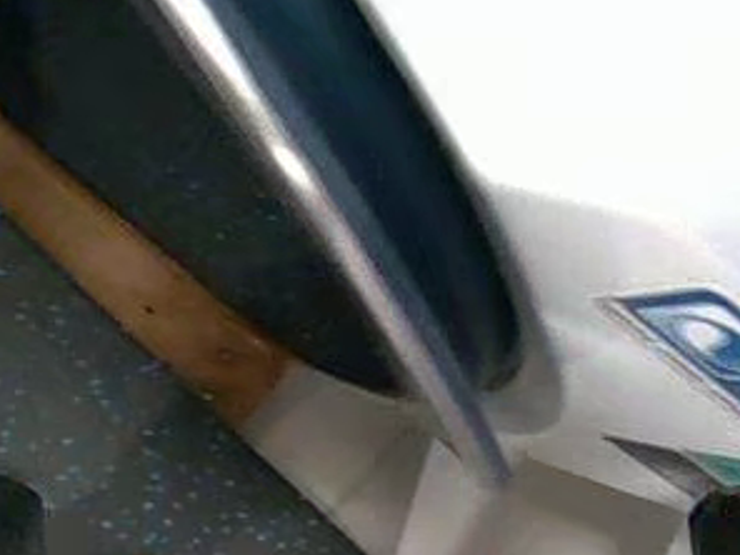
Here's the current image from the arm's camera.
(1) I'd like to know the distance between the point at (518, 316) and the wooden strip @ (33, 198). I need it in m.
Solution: Roughly 0.469 metres.
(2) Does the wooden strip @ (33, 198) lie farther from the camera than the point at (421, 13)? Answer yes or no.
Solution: Yes.
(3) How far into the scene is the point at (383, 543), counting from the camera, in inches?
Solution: Roughly 26.5 inches.
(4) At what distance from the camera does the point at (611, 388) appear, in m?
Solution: Roughly 0.217 metres.
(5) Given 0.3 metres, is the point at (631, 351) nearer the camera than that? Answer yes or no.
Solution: Yes.
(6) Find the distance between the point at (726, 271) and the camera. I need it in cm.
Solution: Roughly 14.9 centimetres.
